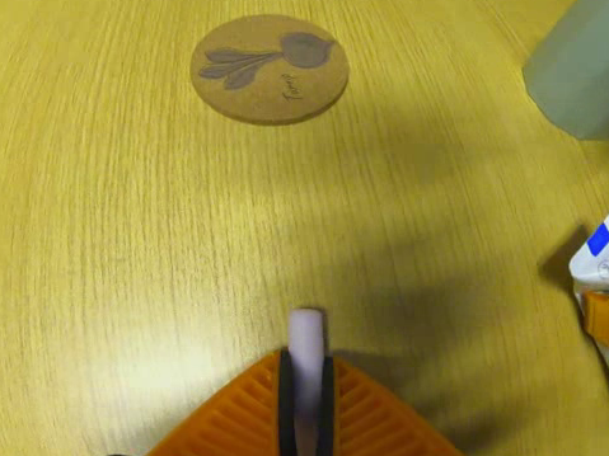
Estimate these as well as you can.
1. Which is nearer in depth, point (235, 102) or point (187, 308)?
point (187, 308)
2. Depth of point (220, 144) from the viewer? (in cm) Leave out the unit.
18.3
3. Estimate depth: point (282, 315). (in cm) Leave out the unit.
16.3
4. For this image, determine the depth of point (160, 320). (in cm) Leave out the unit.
15.6
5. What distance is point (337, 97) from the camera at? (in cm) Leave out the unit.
20.0
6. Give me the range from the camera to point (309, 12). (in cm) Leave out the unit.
22.2
